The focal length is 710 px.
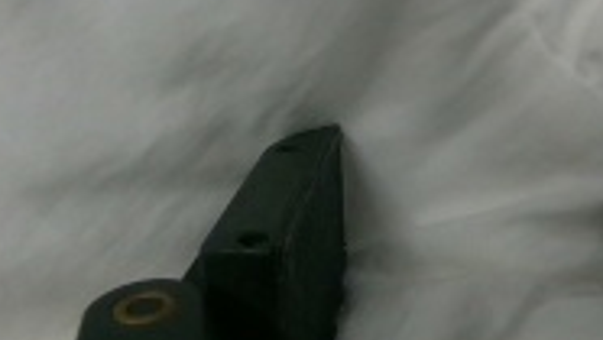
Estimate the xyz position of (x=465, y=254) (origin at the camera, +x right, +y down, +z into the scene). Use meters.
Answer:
(0.024, 0.012, 0.102)

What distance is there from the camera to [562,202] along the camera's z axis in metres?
0.101

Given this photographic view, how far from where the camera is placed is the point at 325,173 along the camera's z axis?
9.5cm

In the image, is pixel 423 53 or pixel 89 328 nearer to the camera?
pixel 89 328

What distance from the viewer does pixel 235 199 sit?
0.283 ft

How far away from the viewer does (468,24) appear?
0.116 meters

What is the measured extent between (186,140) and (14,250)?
2.8 centimetres

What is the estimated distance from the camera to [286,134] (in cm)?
11.6

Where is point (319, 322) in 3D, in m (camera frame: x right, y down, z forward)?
(0.003, 0.019, 0.089)

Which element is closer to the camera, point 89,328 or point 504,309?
point 89,328

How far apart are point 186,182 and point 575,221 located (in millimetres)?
60

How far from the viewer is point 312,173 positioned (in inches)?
3.58

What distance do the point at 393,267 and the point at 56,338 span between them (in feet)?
0.157

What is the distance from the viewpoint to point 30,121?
11.8 centimetres

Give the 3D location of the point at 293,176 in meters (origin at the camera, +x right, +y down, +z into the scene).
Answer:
(-0.001, 0.001, 0.091)

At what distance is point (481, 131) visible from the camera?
0.109 metres

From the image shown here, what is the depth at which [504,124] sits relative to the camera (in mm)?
108

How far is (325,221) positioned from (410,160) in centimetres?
2.2

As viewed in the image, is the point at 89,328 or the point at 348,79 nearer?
the point at 89,328
